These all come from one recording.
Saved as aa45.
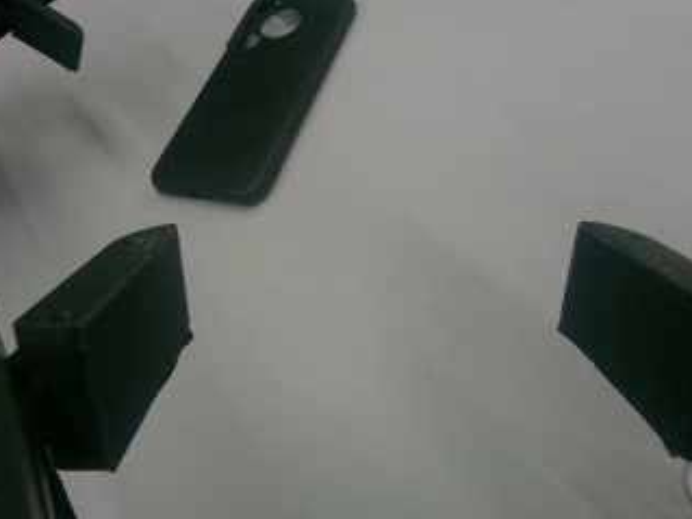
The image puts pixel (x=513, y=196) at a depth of 0.209 m.
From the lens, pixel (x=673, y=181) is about 0.192 m away.
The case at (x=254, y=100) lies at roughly 0.273 m from the camera.
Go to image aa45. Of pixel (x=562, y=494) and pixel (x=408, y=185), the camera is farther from pixel (x=408, y=185).
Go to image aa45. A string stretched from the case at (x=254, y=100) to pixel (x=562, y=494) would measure 0.241 m.
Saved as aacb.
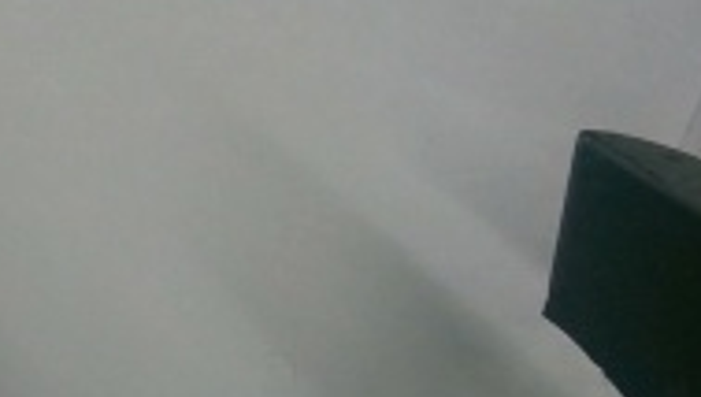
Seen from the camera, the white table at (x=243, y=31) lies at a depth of 0.173 m.
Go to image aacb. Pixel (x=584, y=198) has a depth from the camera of 0.102 m.
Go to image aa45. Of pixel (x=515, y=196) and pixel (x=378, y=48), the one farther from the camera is pixel (x=378, y=48).
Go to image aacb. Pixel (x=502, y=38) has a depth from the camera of 0.165 m.
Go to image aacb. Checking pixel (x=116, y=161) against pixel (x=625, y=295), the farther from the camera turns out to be pixel (x=116, y=161).
